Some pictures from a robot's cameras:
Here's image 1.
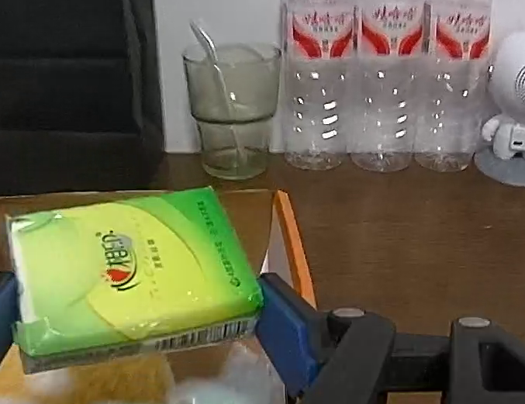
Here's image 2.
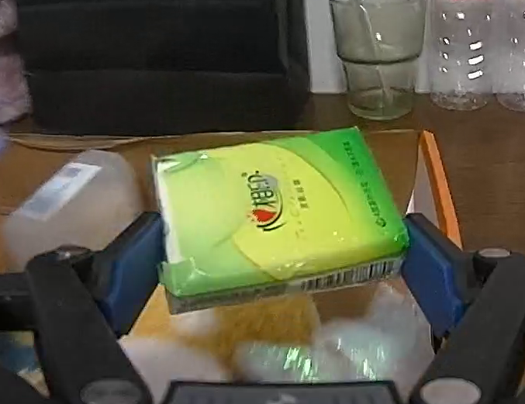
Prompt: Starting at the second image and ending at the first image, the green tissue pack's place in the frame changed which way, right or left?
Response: Left.

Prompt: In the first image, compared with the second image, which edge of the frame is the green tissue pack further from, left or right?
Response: Right.

